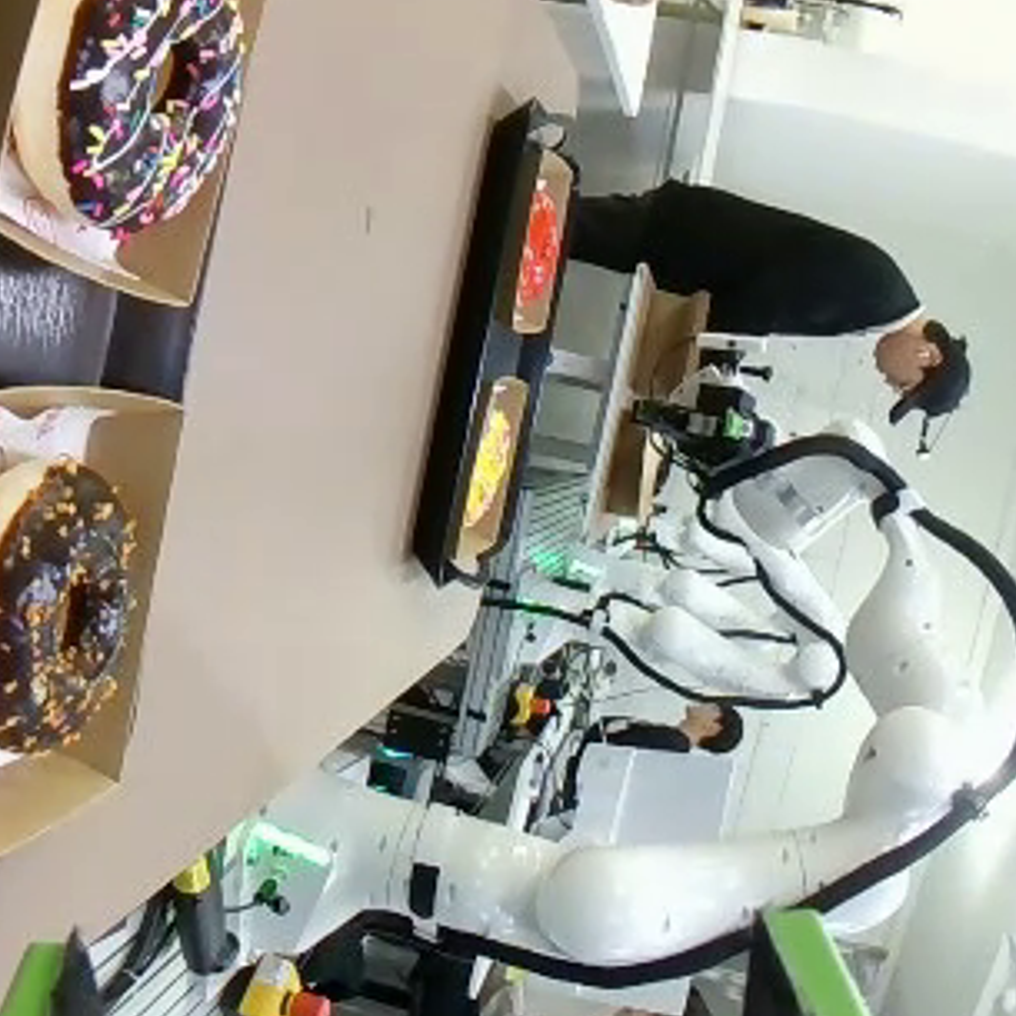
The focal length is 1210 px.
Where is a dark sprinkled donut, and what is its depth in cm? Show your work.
Position in the image: (51, 617)
Edge pixels: (29, 750), (76, 464)
Size in the image = sqrt((76 - 29)**2 + (750 - 464)**2) = 290 px
Actual size ~ 9.1 cm
Distance from the camera = focal length * actual size / size in the image = 1210 * 9.1 / 290 = 38.0 cm
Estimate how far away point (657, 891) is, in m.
1.067
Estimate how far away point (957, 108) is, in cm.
408.1
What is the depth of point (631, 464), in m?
2.640
